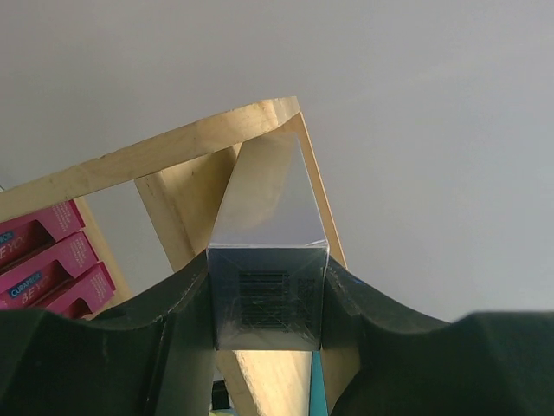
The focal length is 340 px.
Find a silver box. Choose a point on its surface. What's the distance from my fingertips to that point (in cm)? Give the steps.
Where the fingertips would meet: pixel (267, 252), depth ≈ 14.9 cm
Silver box: pixel (268, 247), depth ≈ 10.2 cm
Ahead = object depth − fingertip depth = 10.2 − 14.9 = -4.7 cm
Right of the fingertips ≈ 0.1 cm
Down from the fingertips ≈ -0.7 cm
Distance = √(ahead² + right² + down²) = √((-4.7)² + 0.1² + (-0.7)²) = 4.8 cm
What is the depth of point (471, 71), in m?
0.422
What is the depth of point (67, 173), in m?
0.158
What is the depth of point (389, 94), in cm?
44.3
